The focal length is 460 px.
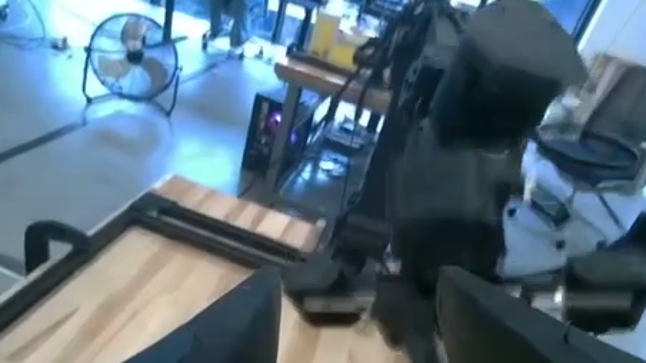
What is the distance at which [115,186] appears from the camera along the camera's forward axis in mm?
2365

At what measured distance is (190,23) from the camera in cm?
441.3

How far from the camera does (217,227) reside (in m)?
0.806

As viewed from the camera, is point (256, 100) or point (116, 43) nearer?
point (256, 100)

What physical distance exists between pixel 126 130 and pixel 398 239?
2.994 metres

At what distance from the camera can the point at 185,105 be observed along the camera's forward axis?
346.5 cm

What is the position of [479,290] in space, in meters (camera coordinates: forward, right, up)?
(0.089, 0.030, -0.021)

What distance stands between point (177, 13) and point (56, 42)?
110.6 cm

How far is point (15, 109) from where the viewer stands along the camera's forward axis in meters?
2.811

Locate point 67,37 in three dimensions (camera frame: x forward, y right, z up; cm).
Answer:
(396.3, -216.1, 121.5)

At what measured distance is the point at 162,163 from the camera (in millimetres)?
2675

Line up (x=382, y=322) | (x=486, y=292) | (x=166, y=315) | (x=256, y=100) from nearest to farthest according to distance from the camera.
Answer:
1. (x=486, y=292)
2. (x=382, y=322)
3. (x=166, y=315)
4. (x=256, y=100)

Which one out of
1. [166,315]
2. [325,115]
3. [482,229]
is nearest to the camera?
[482,229]

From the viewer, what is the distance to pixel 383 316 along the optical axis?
238 millimetres

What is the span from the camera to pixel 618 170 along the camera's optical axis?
287.2cm

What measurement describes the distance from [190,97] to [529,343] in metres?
3.776

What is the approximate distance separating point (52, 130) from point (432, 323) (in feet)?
9.804

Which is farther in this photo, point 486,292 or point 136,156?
point 136,156

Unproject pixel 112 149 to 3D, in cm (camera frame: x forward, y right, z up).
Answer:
(268.4, -121.9, 18.4)

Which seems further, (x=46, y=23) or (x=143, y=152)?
(x=46, y=23)

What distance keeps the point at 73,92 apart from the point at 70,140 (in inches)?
30.10

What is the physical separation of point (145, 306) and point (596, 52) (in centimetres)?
443.0

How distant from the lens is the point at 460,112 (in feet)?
0.825
